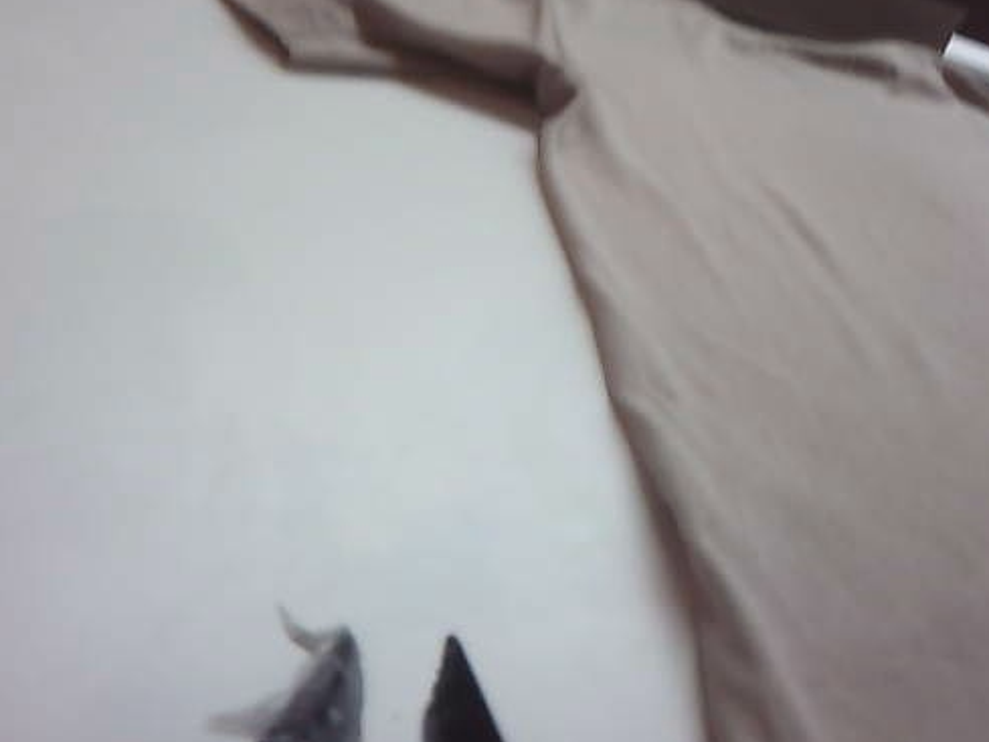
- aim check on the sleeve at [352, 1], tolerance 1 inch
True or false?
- False
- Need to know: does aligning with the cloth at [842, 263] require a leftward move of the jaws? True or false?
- False
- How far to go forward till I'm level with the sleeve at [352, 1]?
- Roughly 39.5 centimetres
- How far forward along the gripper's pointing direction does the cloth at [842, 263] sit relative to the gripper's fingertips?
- Roughly 33.8 centimetres
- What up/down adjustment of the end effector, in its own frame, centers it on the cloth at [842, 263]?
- 12.1 centimetres down
